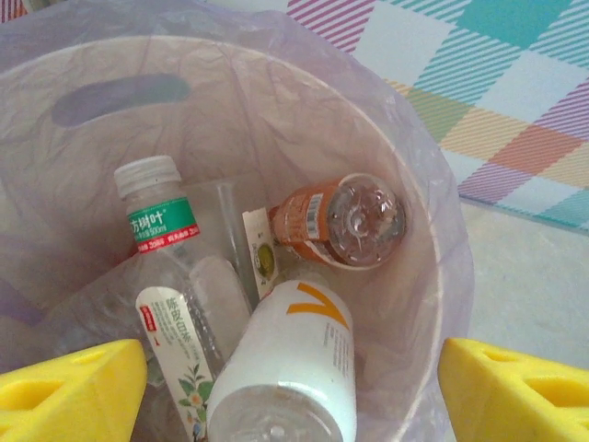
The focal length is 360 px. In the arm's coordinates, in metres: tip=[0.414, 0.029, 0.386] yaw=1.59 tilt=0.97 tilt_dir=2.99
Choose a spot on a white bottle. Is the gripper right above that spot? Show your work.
White bottle: at (294, 368)
Where the gripper would land: (256, 379)
Offset right in the image ≈ 0.016 m
Offset up in the image ≈ 0.004 m
Image right, in the arm's axes = (cos(yaw), sin(yaw)) = (cos(1.59), sin(1.59)) = (-0.019, 1.000)
Image up, in the arm's axes = (-sin(yaw), cos(yaw)) = (-1.000, -0.019)
Move = offset right * image right + offset up * image up = 0.016 * (-0.019, 1.000) + 0.004 * (-1.000, -0.019) = (-0.004, 0.016) m
Target = tip + move = (0.414, 0.029) + (-0.004, 0.016) = (0.410, 0.045) m
Distance to move = sqrt((-0.004)^2 + 0.016^2) = 0.016 m
Lined up (within 0.02 m)? 0.016 < 0.02, so yes
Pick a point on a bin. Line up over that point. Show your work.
Bin: at (405, 138)
Where the gripper would land: (256, 379)
Offset right in the image ≈ 0.083 m
Offset up in the image ≈ 0.131 m
Image right, in the arm's axes = (cos(yaw), sin(yaw)) = (cos(1.59), sin(1.59)) = (-0.019, 1.000)
Image up, in the arm's axes = (-sin(yaw), cos(yaw)) = (-1.000, -0.019)
Move = offset right * image right + offset up * image up = 0.083 * (-0.019, 1.000) + 0.131 * (-1.000, -0.019) = (-0.133, 0.081) m
Target = tip + move = (0.414, 0.029) + (-0.133, 0.081) = (0.281, 0.110) m
Distance to move = sqrt((-0.133)^2 + 0.081^2) = 0.156 m
Lined up to begin with (within 0.02 m)? 0.156 >= 0.02, so no
